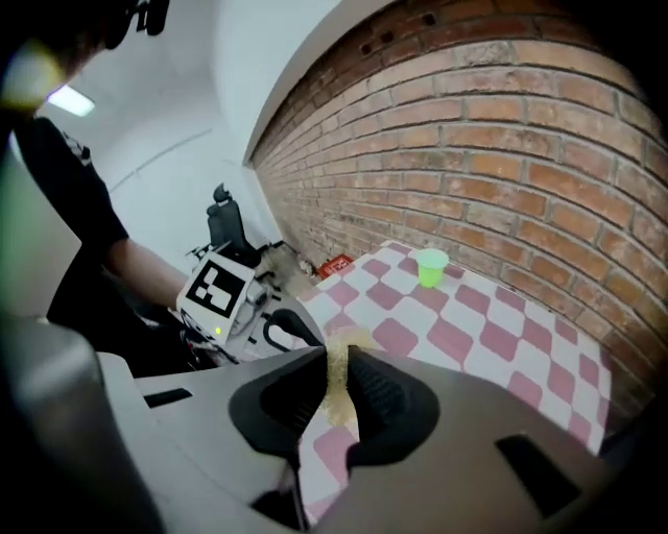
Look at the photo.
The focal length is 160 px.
The point at (315, 209) is it farther from camera than the point at (252, 263)?
Answer:
no
Estimate the distance that separates the point at (389, 227) and the point at (366, 264).
Answer:
roughly 18 cm
What's the length of the vector from the point at (321, 317) to the point at (421, 180)?
Answer:
roughly 45 cm
Let me know the depth of the point at (321, 317).
Answer:
roughly 38 cm
